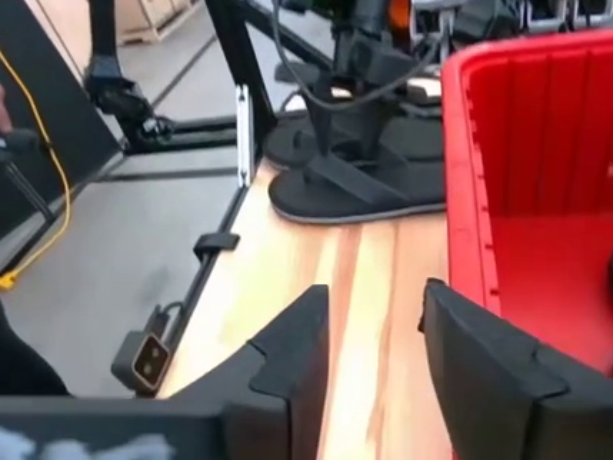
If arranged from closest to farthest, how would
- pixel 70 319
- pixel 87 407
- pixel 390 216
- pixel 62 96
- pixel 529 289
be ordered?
pixel 87 407, pixel 529 289, pixel 390 216, pixel 70 319, pixel 62 96

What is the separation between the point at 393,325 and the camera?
468 mm

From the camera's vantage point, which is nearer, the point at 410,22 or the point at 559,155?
the point at 559,155

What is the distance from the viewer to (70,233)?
7.322ft

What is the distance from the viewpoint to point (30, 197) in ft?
7.616

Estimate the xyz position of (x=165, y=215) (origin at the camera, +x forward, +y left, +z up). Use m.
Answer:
(2.126, 0.638, 0.069)

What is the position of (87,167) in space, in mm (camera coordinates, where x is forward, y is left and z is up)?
(2584, 1196, 342)

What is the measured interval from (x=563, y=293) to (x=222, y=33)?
55.5 cm

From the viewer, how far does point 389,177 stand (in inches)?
23.73

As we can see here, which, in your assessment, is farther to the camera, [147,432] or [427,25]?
[427,25]

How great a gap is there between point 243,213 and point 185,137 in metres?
0.258

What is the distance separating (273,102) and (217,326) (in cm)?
41.1

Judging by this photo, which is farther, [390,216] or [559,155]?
[390,216]

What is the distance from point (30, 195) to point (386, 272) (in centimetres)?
231.9

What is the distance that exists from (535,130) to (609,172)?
0.307 ft

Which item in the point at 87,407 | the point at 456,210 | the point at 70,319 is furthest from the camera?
the point at 70,319

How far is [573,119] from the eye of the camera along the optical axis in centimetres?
42.9

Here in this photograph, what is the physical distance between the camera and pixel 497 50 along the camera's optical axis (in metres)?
0.406

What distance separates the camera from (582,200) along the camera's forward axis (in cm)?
48.6

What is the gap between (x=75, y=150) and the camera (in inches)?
98.85

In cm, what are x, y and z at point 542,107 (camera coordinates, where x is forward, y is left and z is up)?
(42.8, -22.6, 11.7)

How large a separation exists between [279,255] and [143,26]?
13.004ft

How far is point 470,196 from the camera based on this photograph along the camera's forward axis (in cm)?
28.4
